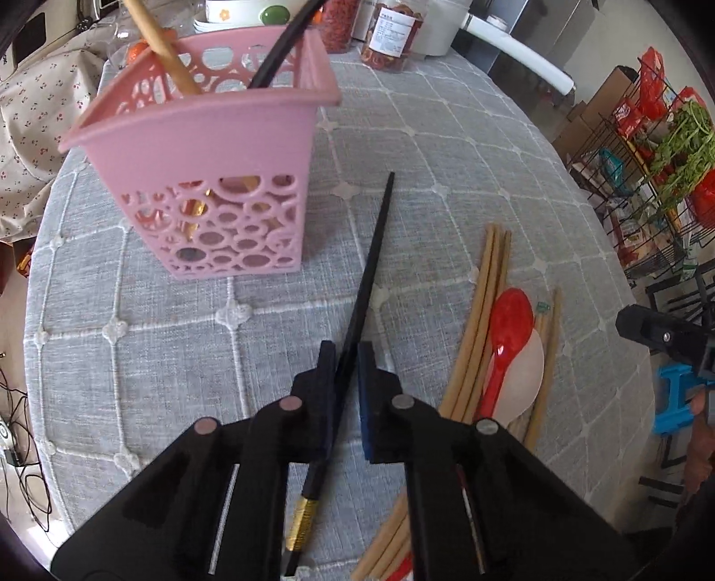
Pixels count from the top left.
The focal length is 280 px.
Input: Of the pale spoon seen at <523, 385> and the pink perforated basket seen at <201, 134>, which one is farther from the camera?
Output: The pale spoon.
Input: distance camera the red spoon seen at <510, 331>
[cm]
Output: 12.7 centimeters.
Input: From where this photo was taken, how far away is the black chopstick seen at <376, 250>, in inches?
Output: 6.0 inches.
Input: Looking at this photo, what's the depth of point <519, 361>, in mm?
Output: 125 millimeters.
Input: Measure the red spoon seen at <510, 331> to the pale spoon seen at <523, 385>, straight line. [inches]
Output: 1.3 inches.
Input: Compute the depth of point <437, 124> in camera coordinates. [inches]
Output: 8.8 inches.
